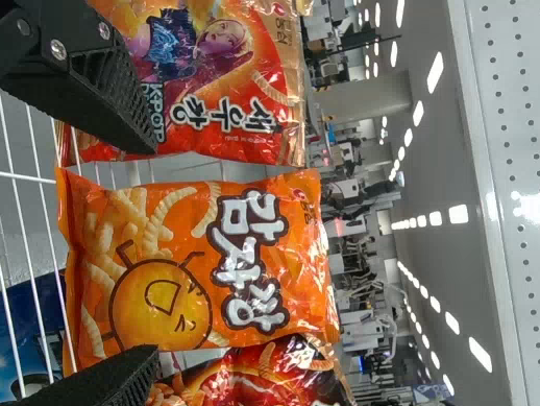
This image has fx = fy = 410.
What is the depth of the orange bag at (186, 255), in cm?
34.2
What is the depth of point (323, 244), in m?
0.399
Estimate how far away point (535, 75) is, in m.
0.372
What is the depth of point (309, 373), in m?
0.388
